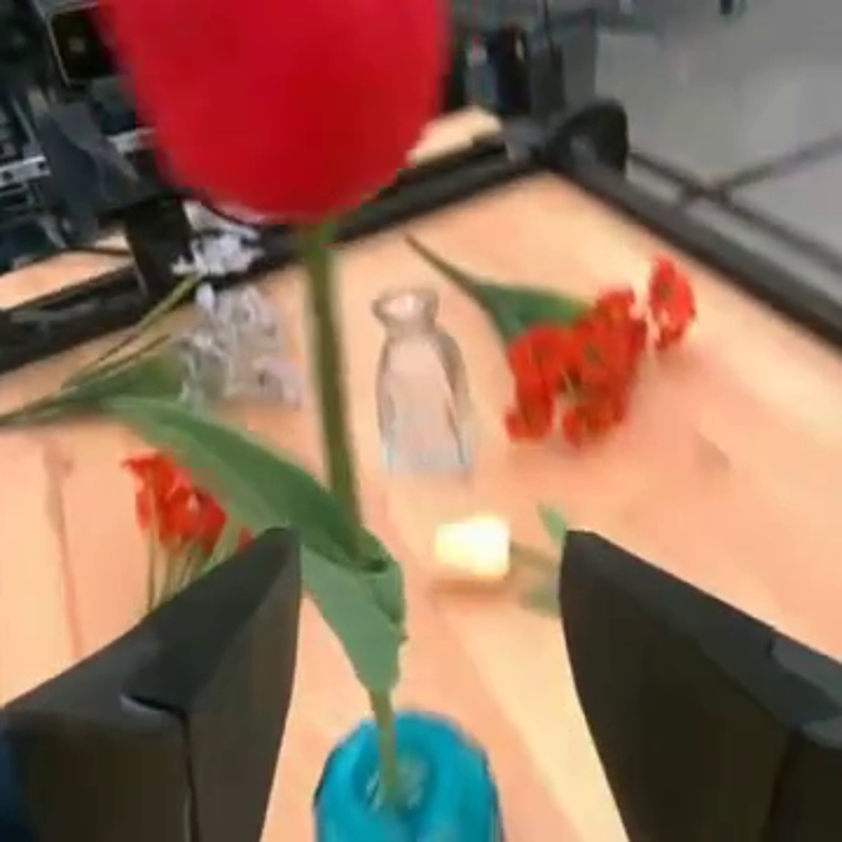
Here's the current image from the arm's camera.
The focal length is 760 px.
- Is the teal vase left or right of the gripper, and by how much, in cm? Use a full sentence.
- Compared with the fingertips, the teal vase sits off to the side by 1.2 cm to the right.
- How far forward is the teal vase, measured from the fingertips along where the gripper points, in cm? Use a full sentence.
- The remaining forward travel before the fingers are even with the teal vase is 6.1 cm.
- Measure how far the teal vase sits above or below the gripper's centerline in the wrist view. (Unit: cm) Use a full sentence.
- The gripper-frame vertical offset from the gripper line to the teal vase comes out to 11.3 cm down.
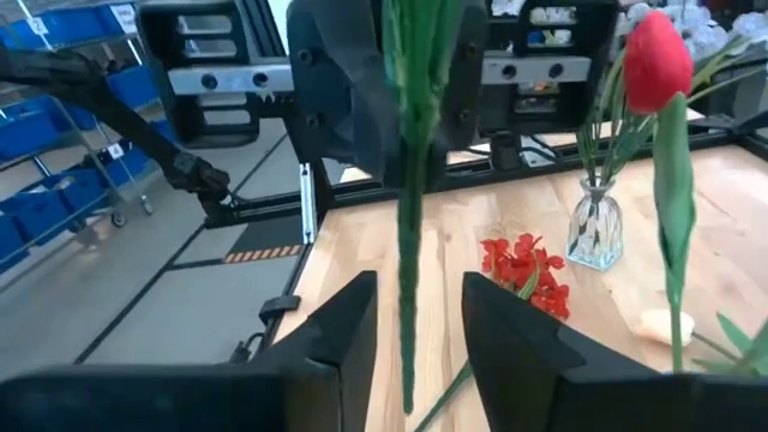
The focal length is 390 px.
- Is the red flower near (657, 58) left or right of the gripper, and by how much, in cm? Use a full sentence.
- Compared with the fingertips, the red flower near (657, 58) sits off to the side by 11.2 cm to the right.
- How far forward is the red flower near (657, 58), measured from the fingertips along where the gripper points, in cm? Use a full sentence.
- The remaining forward travel before the fingers are even with the red flower near (657, 58) is 9.4 cm.
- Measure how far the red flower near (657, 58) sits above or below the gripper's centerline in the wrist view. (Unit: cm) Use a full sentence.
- The gripper-frame vertical offset from the gripper line to the red flower near (657, 58) comes out to 6.3 cm up.
